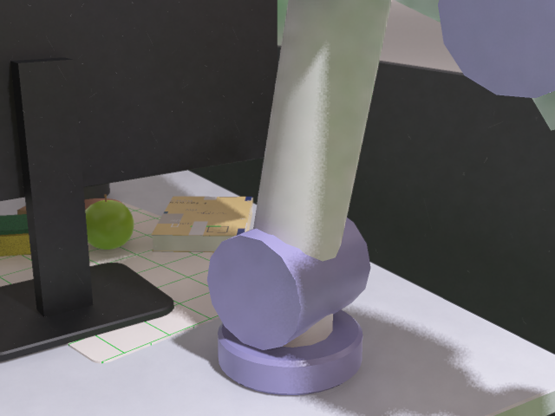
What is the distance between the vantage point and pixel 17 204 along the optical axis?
4.102ft

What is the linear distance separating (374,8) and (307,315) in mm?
264

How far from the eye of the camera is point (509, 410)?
0.66 m

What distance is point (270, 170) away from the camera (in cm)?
65.5

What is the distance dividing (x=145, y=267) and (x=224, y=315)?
0.30m

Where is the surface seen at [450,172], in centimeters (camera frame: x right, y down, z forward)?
(24.7, -5.1, 107.5)

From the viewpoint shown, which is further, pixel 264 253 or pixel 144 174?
pixel 144 174

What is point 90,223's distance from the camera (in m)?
1.00

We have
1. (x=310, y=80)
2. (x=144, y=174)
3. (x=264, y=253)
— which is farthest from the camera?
(x=144, y=174)

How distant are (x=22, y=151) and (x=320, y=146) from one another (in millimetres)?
330

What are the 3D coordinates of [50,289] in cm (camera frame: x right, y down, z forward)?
(-24.2, 8.7, 80.6)

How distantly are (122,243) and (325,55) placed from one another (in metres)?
0.53

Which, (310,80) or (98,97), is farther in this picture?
(98,97)

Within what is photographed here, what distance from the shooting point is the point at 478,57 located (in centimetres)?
46.3

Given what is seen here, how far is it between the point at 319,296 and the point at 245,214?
45.4cm

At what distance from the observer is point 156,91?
850mm

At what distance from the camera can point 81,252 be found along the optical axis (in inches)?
32.12

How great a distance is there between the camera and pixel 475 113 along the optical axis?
1016mm

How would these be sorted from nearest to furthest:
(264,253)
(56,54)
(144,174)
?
(264,253)
(56,54)
(144,174)

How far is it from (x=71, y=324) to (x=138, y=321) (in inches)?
2.74

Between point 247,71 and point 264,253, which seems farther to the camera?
point 247,71

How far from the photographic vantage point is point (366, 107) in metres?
0.63

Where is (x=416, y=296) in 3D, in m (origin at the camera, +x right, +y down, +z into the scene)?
(0.164, 0.105, 0.890)
